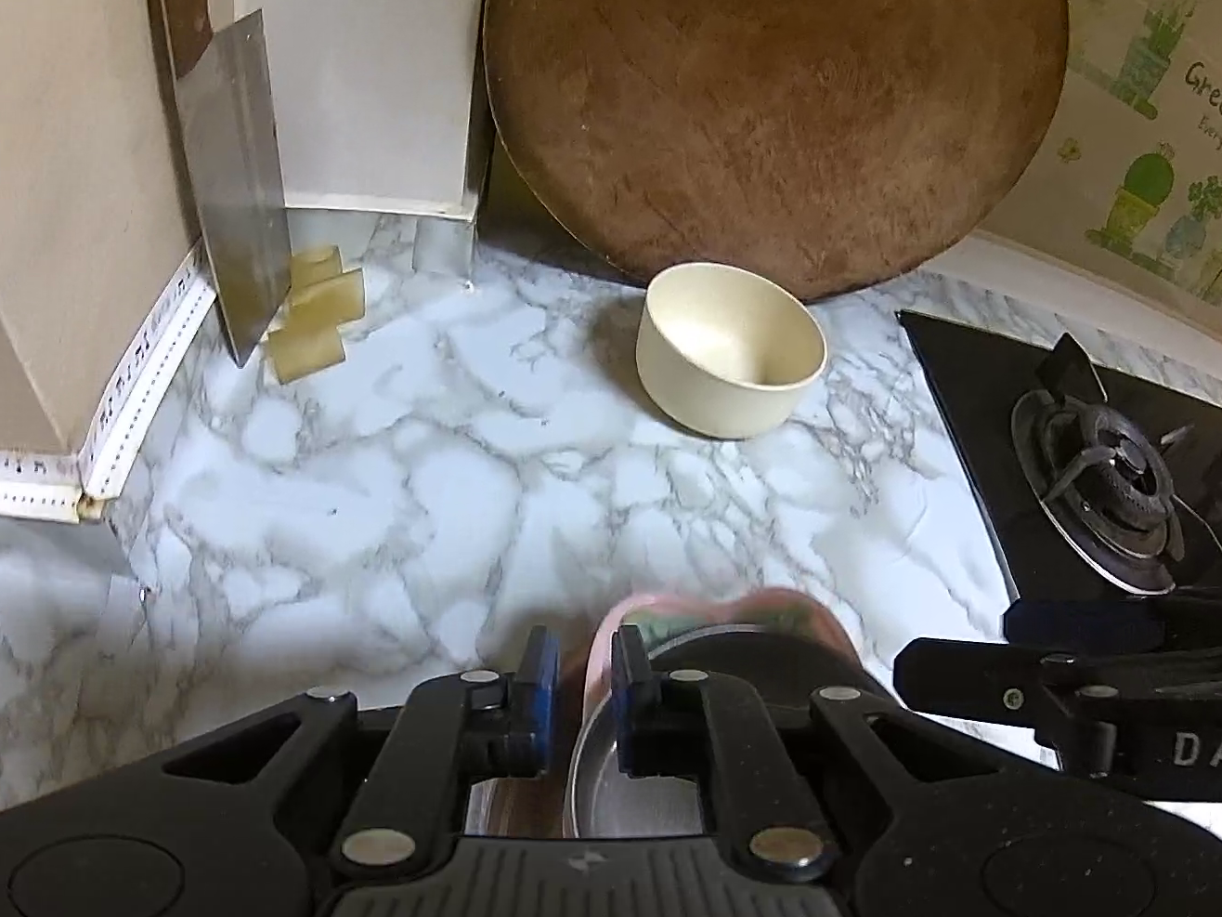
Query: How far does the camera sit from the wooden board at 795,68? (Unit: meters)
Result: Approximately 0.347 meters.
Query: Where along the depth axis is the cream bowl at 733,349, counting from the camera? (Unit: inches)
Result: 18.0 inches from the camera.
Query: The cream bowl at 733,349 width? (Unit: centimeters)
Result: Around 11.0 centimeters across.
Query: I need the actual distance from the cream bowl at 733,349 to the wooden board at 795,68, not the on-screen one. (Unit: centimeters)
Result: It's about 19.2 centimeters.
